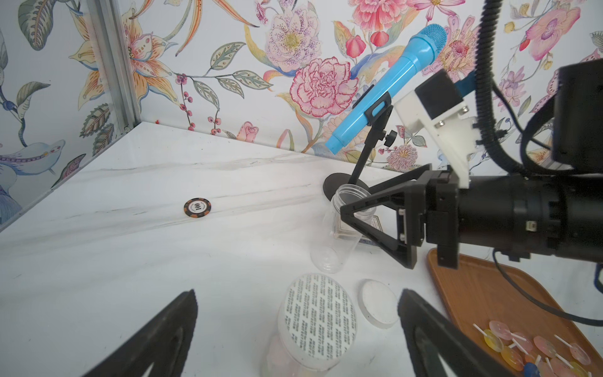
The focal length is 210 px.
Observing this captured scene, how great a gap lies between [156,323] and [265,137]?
1.741ft

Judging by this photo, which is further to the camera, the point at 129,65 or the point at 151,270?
the point at 129,65

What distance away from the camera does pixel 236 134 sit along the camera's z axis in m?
0.567

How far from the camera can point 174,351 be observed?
0.080 metres

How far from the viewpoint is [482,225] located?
0.532ft

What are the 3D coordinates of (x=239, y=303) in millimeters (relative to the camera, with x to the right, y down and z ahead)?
(-71, 133, 253)

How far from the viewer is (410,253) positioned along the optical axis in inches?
7.11

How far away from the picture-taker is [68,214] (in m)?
0.286

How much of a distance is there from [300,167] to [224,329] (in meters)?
0.343

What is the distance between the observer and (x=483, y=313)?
31.6cm

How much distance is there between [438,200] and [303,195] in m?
0.279

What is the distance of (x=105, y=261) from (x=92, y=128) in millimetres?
331

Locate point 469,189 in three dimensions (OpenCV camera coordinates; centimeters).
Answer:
(14.1, 0.4, 17.3)

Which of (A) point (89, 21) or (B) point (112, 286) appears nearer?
(B) point (112, 286)

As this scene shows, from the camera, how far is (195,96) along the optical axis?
50.9 centimetres

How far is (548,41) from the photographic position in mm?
481

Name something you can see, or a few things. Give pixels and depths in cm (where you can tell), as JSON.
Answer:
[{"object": "sealed jar", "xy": [318, 322], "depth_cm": 14.1}, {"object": "clear lid", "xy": [378, 305]}]

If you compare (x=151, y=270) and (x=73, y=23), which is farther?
(x=73, y=23)
